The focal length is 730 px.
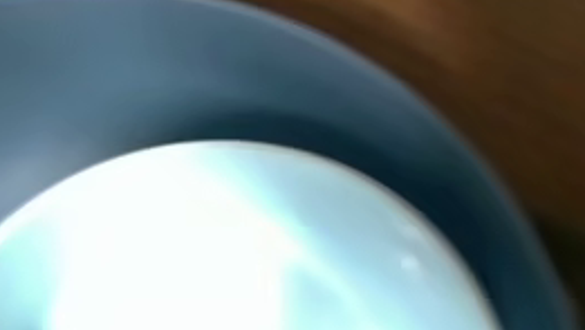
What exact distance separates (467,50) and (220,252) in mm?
96

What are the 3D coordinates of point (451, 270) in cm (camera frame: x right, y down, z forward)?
(3.3, 2.2, 15.1)

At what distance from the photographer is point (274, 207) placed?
0.563 ft

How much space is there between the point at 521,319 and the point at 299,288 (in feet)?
0.180

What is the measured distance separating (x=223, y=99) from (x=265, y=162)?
0.063 feet

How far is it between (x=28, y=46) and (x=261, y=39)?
4.8 centimetres

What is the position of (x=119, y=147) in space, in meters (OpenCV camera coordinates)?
(-0.042, -0.004, 0.179)

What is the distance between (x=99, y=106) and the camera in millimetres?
168

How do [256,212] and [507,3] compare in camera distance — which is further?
[507,3]

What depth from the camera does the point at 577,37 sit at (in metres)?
0.223

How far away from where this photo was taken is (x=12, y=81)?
0.157 m

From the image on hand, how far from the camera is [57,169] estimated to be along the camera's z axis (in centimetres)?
17.7

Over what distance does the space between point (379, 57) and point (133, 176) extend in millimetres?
83

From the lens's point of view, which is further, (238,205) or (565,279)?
(565,279)

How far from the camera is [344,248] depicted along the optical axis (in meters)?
0.170

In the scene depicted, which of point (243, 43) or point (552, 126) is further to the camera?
point (552, 126)

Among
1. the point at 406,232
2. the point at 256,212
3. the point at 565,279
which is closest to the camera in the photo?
the point at 406,232

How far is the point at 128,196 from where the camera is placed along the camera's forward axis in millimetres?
172

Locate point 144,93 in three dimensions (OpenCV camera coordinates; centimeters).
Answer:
(-3.3, -1.6, 16.7)

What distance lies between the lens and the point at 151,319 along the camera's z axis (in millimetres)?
186

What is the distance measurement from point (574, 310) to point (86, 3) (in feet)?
0.501

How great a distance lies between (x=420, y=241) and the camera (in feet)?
0.499

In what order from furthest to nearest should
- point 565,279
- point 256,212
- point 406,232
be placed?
point 565,279, point 256,212, point 406,232
